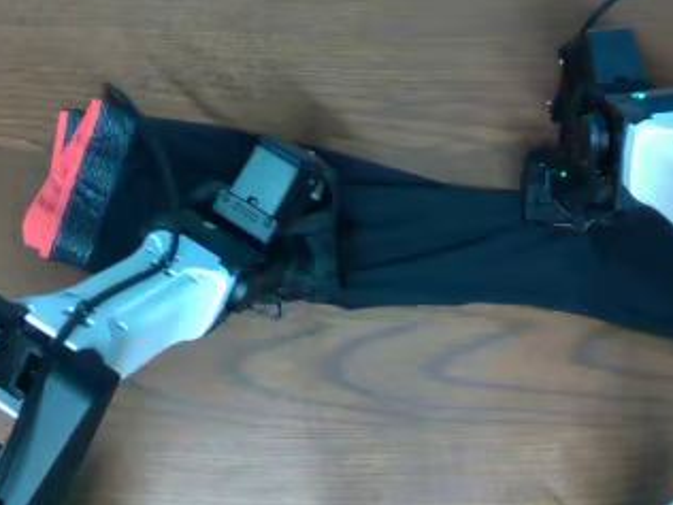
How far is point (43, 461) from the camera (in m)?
0.450
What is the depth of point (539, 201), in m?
0.847
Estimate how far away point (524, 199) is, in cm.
84.8
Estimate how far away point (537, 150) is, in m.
0.858
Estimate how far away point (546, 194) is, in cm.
84.8
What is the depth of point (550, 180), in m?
0.851
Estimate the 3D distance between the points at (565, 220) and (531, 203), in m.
0.033
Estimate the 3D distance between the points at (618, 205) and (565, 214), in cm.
4.7
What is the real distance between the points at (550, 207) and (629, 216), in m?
0.068
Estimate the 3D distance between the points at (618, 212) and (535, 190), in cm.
7.3
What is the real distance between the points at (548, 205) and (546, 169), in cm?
3.3
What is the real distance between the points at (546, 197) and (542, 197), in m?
0.004
